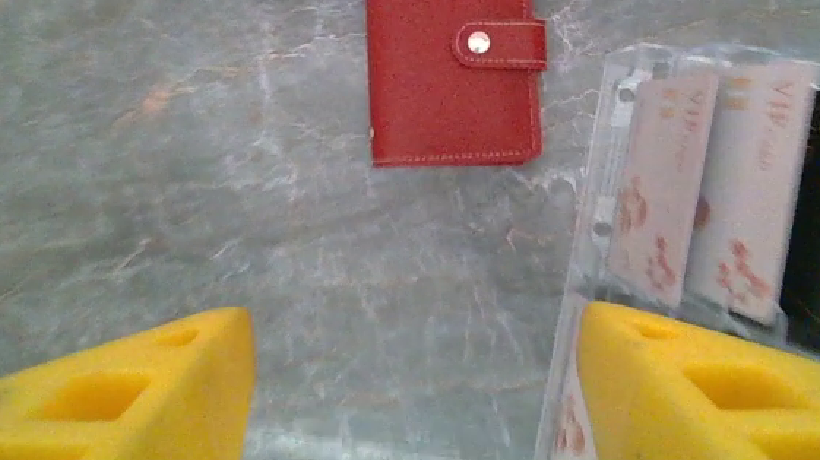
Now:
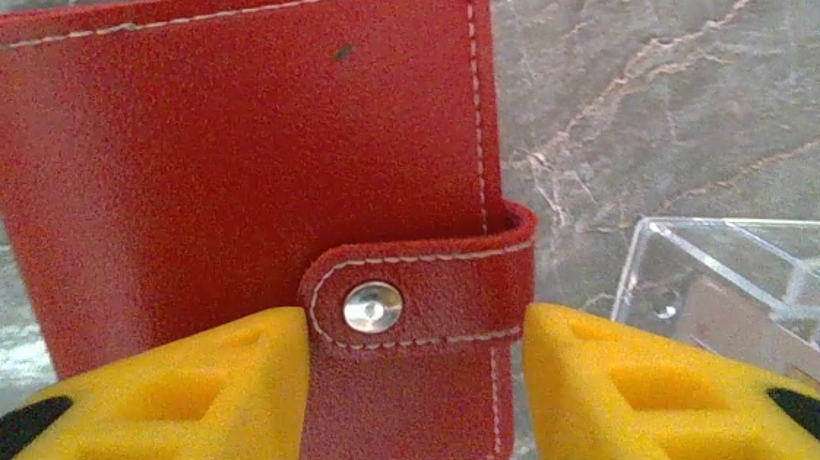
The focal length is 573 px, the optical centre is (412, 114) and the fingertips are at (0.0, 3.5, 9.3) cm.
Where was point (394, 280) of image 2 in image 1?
[487, 31]
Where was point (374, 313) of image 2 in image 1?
[479, 45]
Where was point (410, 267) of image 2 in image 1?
[493, 25]
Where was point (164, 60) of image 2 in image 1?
out of view
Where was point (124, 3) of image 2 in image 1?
out of view
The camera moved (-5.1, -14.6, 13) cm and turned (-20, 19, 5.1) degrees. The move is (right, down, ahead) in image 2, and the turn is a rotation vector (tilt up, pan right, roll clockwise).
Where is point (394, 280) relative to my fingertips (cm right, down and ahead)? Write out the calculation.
Match in image 1: (487, 31)
Lens distortion: small
Corrected for the turn = (487, 31) rotated by (20, -19, -5.1) degrees = (272, -197)
Shift in y = -197 − 280 = -477 px
Pixels from centre = -197 − 114 = -311 px
Depth = (focal length × move down − pixels from centre × move ahead) / shift = (573 × (-14.6) − (-311) × 13) / (-477) = (-8365.8 − (-4043)) / (-477) = -4322.8 / (-477) = 9.1 cm
Right of the camera = (x − centre x) × depth / focal length = (394 − 412) × 9.1 / 573 = -0.3 cm
Down from the camera = (y − centre y) × depth / focal length = (280 − 114) × 9.1 / 573 = 2.6 cm
From the fingertips = (right, down, depth) − fingertips = (-0.3, 2.6, 9.1) − (0.0, 3.5, 9.3) = (-0.3, -0.9, -0.2) cm
Between the fingers? yes
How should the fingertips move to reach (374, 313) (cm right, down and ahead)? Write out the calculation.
Match in image 1: (479, 45)
Lens distortion: small
Corrected for the turn = (479, 45) rotated by (20, -19, -5.1) degrees = (264, -179)
Shift in y = -179 − 313 = -492 px
Pixels from centre = -179 − 114 = -293 px
Depth = (focal length × move down − pixels from centre × move ahead) / shift = (573 × (-14.6) − (-293) × 13) / (-492) = (-8365.8 − (-3809)) / (-492) = -4556.8 / (-492) = 9.3 cm
Right of the camera = (x − centre x) × depth / focal length = (374 − 412) × 9.3 / 573 = -0.6 cm
Down from the camera = (y − centre y) × depth / focal length = (313 − 114) × 9.3 / 573 = 3.2 cm
From the fingertips = (right, down, depth) − fingertips = (-0.6, 3.2, 9.3) − (0.0, 3.5, 9.3) = (-0.6, -0.3, 0.0) cm
Between the fingers? yes
